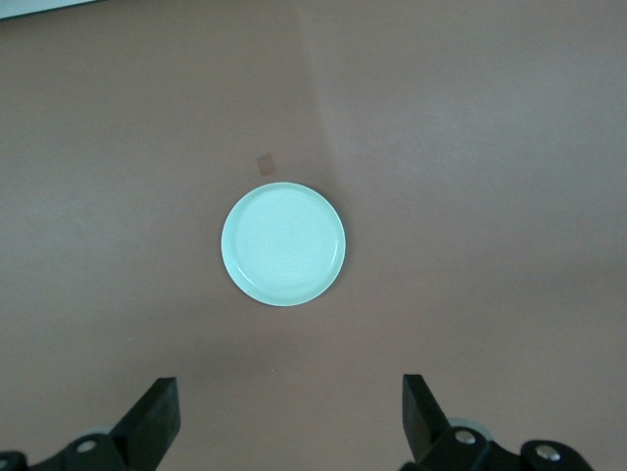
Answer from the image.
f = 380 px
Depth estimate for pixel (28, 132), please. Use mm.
569
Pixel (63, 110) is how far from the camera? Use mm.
567
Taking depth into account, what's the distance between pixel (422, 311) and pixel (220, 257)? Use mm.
323
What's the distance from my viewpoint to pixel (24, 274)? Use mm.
584
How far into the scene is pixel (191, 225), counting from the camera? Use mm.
580
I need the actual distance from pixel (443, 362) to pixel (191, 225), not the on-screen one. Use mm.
446
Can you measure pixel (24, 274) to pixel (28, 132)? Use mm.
216
